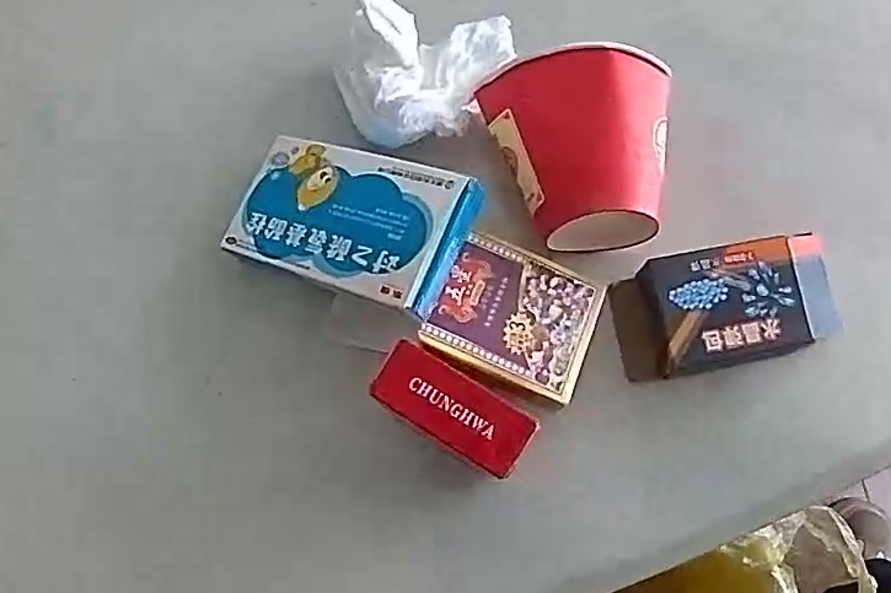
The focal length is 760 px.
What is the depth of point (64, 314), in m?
0.353
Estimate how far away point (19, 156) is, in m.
0.361
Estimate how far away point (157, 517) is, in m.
0.346
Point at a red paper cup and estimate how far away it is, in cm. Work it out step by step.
Location: (573, 116)
Opposite edges: (500, 147), (665, 147)
Size in pixels = 665 - 500 = 165 px
True size ≈ 7.4 cm
Depth = focal length · true size / size in pixels = 760 · 7.4 / 165 = 34.1 cm
